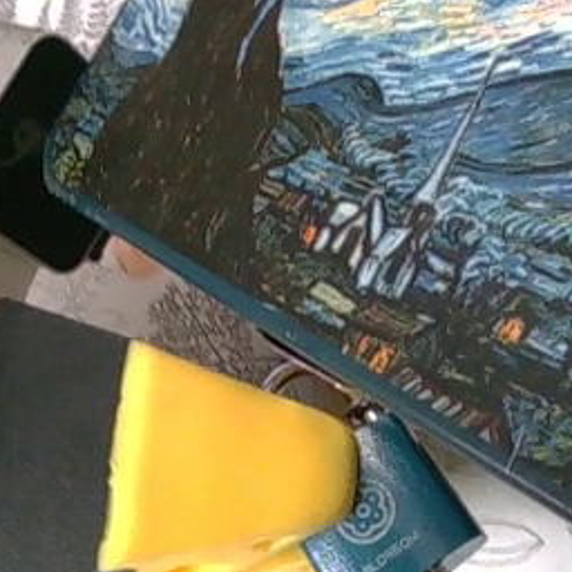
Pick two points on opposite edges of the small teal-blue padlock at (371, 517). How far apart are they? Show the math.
Actual size ≈ 2.4 cm
Opposite edges: (311, 562), (439, 469)
Size in the image = √((439 − 311)² + (562 − 469)²) = 158 px
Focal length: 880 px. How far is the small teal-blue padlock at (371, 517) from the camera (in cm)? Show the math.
Distance = focal length × actual size ÷ size in the image = 880 × 2.4 ÷ 158 = 13.4 cm
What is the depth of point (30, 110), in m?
0.17
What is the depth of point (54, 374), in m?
0.14
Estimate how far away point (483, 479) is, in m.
0.18
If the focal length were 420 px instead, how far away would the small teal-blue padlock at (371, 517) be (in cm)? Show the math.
Distance = focal length × actual size ÷ size in the image = 420 × 2.4 ÷ 158 = 6.4 cm
